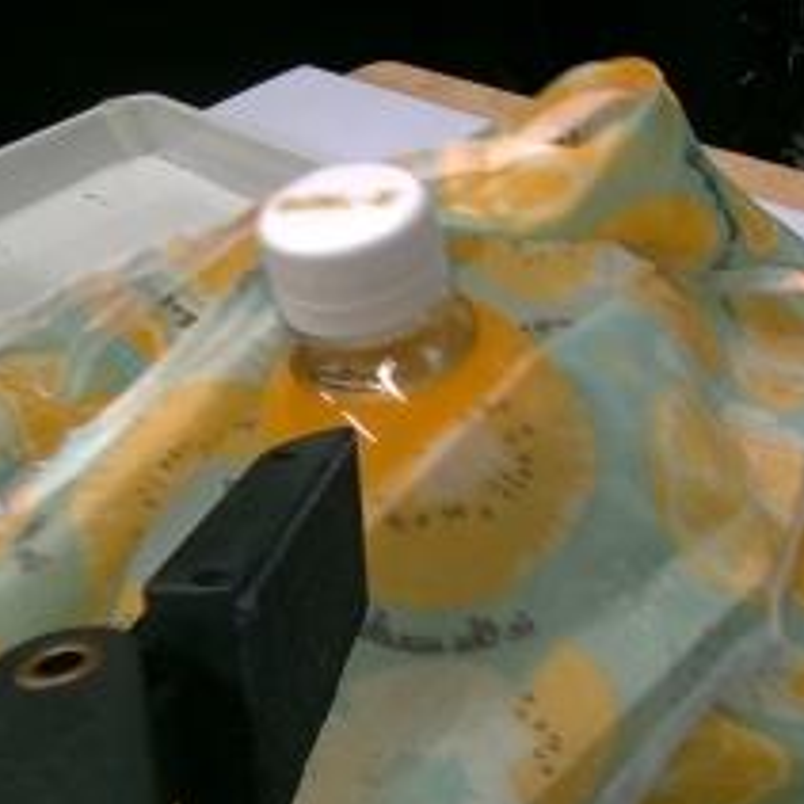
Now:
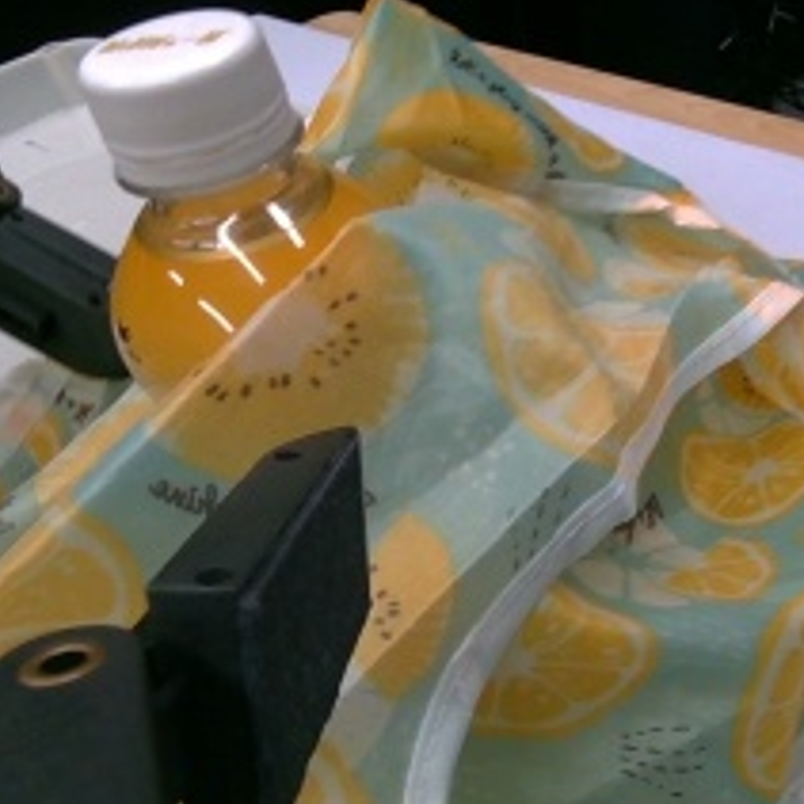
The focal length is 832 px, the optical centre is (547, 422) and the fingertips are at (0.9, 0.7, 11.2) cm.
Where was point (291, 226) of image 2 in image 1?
[442, 368]
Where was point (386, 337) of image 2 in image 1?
[556, 469]
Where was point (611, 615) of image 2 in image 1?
[754, 736]
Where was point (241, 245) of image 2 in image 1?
[402, 387]
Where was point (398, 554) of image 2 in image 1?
[557, 686]
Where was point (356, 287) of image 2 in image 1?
[530, 420]
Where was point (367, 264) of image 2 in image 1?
[543, 398]
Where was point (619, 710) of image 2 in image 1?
out of view
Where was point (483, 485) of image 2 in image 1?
[642, 620]
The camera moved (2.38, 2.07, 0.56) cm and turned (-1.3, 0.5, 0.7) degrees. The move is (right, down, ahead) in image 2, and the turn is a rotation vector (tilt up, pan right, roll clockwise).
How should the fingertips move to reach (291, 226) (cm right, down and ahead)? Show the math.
In image 1: (442, 368)
Lens distortion: small
Corrected for the turn = (442, 368) rotated by (1.3, -0.5, -0.7) degrees = (434, 350)
Shift in x = 434 - 291 = 143 px
Pixels from centre = 434 - 547 = -113 px
Depth = (focal length * move right - pixels from centre * move ahead) / shift = (832 * 2.38 - (-113) * 0.56) / 143 = (1980.16 - (-63.28)) / 143 = 2043.44 / 143 = 14.3 cm
Right of the camera = (x - centre x) * depth / focal length = (291 - 547) * 14.3 / 832 = -4.4 cm
Down from the camera = (y - centre y) * depth / focal length = (226 - 422) * 14.3 / 832 = -3.4 cm
From the fingertips = (right, down, depth) - fingertips = (-4.4, -3.4, 14.3) - (0.9, 0.7, 11.2) = (-5.3, -4.1, 3.1) cm
Between the fingers? no
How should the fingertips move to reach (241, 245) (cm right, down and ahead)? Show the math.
In image 1: (402, 387)
Lens distortion: small
Corrected for the turn = (402, 387) rotated by (1.3, -0.5, -0.7) degrees = (394, 370)
Shift in x = 394 - 241 = 153 px
Pixels from centre = 394 - 547 = -153 px
Depth = (focal length * move right - pixels from centre * move ahead) / shift = (832 * 2.38 - (-153) * 0.56) / 153 = (1980.16 - (-85.68)) / 153 = 2065.84 / 153 = 13.5 cm
Right of the camera = (x - centre x) * depth / focal length = (241 - 547) * 13.5 / 832 = -5.0 cm
Down from the camera = (y - centre y) * depth / focal length = (245 - 422) * 13.5 / 832 = -2.9 cm
From the fingertips = (right, down, depth) - fingertips = (-5.0, -2.9, 13.5) - (0.9, 0.7, 11.2) = (-5.9, -3.6, 2.3) cm
Between the fingers? no
